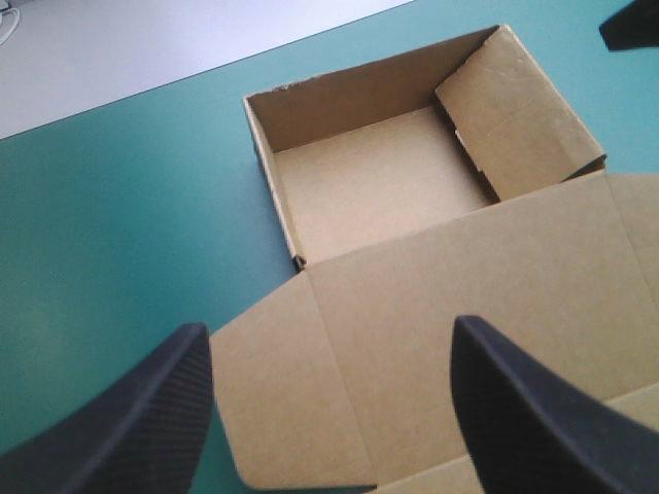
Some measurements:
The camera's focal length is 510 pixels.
### Where in the image do you see the box, and how far from the camera (in metres)?
x=381, y=185, 0.51 m

### The surface at x=18, y=102 from the surface at x=434, y=286, distance, in metres? Roughly is fine. Reply in plain English.
approx 0.55 m

